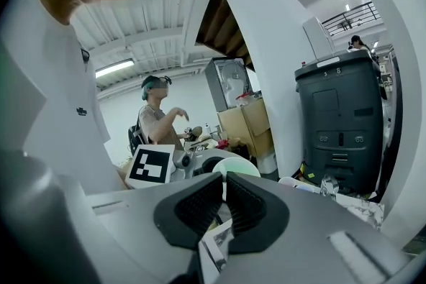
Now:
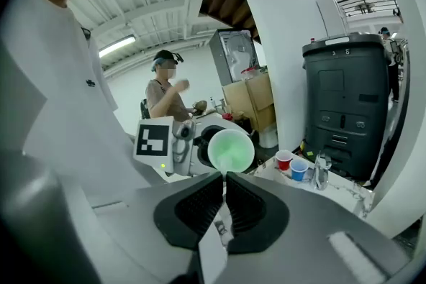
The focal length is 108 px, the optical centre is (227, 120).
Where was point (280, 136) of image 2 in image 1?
[279, 161]
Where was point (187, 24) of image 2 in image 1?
[184, 52]
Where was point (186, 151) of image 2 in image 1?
hidden
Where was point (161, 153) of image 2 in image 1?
moved
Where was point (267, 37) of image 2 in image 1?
[259, 64]
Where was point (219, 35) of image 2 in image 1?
[214, 63]
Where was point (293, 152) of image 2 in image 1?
[293, 176]
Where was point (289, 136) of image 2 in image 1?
[288, 160]
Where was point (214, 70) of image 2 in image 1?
[209, 96]
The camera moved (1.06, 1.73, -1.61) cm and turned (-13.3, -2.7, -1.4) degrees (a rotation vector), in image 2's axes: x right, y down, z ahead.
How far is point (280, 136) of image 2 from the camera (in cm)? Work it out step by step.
In image 1: (279, 161)
Lens distortion: too large to triangulate
Depth ≈ 93.1 cm
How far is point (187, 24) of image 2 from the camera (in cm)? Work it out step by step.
In image 1: (184, 52)
Lens distortion: too large to triangulate
Depth ≈ 160.6 cm
